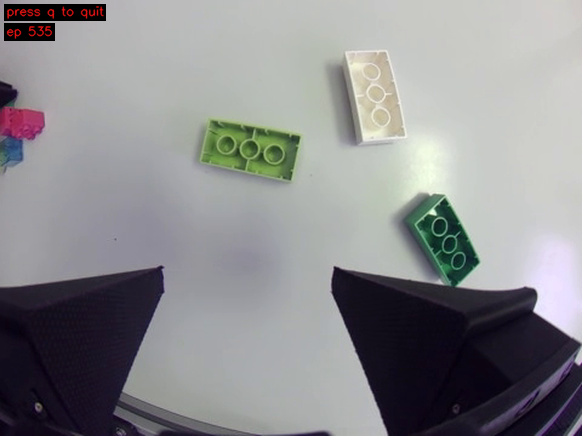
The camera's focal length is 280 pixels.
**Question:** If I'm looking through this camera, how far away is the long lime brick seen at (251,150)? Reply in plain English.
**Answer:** From the lens, the long lime brick seen at (251,150) is about 17.8 cm away.

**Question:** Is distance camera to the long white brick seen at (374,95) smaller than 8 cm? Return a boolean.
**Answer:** False

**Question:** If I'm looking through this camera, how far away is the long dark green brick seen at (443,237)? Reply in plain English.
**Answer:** Along the camera's viewing axis, the long dark green brick seen at (443,237) is 17.2 cm out.

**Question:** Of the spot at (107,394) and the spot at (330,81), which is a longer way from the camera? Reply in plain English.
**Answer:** Comparing how far the spot at (107,394) and the spot at (330,81) are from the camera, the farther is the spot at (330,81).

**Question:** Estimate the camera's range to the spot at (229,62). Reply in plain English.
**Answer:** The spot at (229,62) lies at roughly 18.3 cm from the camera.

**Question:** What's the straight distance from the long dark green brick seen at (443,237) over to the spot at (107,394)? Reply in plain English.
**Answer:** Between the long dark green brick seen at (443,237) and the spot at (107,394), the distance is 20.2 cm.

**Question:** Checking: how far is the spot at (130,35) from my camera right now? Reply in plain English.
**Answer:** The z-distance from the camera to the spot at (130,35) is 18.2 cm.

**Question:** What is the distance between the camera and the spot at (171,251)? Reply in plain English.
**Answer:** The spot at (171,251) lies at roughly 20.4 cm from the camera.

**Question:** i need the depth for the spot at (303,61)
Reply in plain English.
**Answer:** The spot at (303,61) lies at roughly 18.1 cm from the camera.

